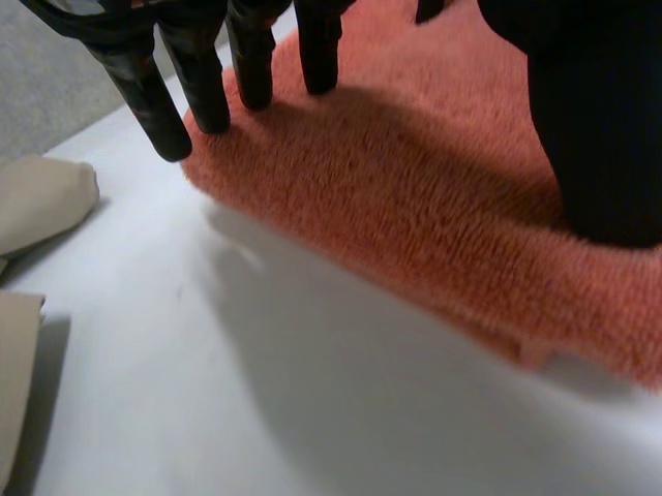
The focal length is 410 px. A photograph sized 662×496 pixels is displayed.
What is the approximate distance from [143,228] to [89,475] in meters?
0.149

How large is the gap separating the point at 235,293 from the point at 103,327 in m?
0.071

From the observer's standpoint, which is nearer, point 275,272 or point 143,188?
point 275,272

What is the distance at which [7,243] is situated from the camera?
248 mm

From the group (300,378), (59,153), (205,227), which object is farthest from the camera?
(59,153)

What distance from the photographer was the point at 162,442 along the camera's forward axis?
134 mm

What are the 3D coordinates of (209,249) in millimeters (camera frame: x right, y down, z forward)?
(-62, -1, 206)

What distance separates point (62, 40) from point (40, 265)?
421 millimetres

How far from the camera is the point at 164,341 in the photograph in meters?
0.169

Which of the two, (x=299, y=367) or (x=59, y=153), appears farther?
(x=59, y=153)

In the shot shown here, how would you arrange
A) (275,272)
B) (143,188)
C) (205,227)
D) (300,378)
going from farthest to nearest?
(143,188) → (205,227) → (275,272) → (300,378)

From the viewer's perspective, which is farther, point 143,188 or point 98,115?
point 98,115

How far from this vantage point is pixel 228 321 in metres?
0.164

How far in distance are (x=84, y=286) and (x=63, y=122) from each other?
458mm

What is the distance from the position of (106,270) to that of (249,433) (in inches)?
6.02

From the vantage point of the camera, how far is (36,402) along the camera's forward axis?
0.558 feet

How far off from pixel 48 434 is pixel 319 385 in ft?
0.364

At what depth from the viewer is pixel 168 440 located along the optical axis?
13.4 cm

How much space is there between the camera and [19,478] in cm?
14.6

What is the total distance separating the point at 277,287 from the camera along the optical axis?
0.559ft

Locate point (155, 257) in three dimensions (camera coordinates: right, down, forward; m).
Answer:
(-0.095, 0.003, 0.219)

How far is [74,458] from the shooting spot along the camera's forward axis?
0.471 feet

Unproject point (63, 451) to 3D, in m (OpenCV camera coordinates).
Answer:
(-0.099, 0.074, 0.148)
